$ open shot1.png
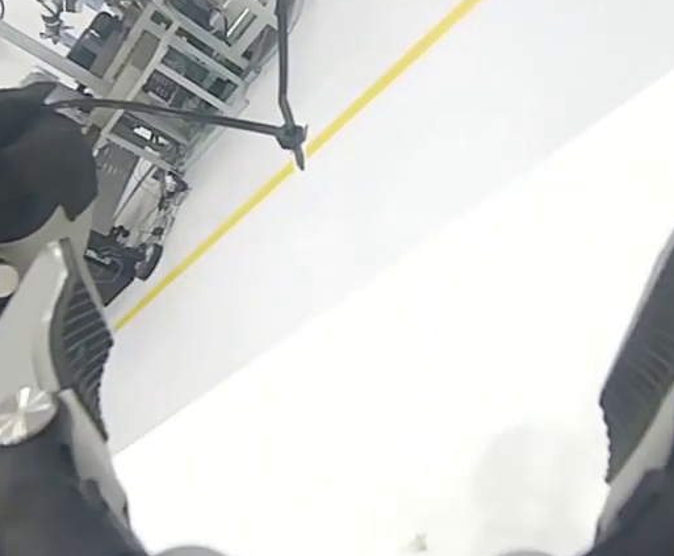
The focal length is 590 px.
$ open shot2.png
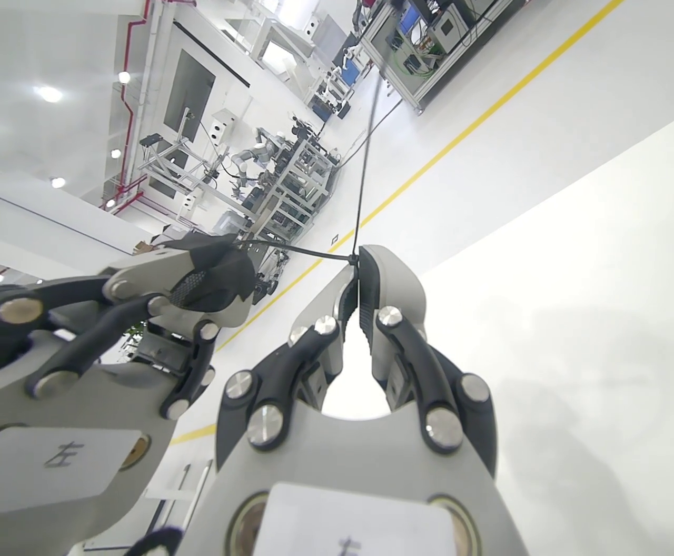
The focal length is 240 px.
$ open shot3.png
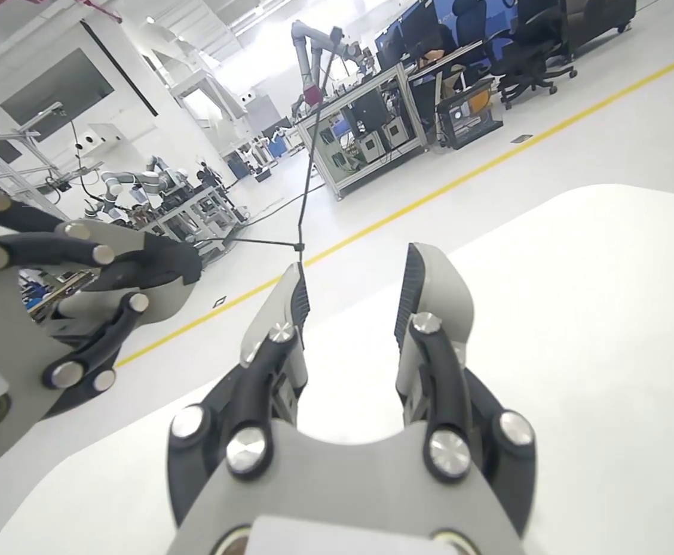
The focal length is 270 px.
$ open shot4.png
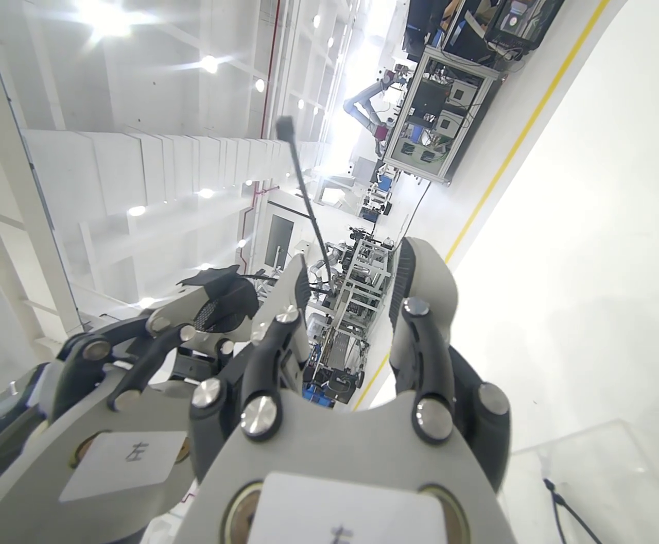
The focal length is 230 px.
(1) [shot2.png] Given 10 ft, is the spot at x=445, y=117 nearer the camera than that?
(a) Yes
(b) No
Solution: (a) Yes
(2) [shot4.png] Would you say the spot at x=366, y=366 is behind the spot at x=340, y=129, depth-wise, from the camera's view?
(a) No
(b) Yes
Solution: (a) No
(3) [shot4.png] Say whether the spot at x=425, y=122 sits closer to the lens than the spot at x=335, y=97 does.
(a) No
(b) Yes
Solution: (b) Yes
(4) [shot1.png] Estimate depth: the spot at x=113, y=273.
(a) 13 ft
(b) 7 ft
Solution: (a) 13 ft
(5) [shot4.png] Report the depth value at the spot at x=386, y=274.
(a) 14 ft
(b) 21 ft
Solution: (a) 14 ft
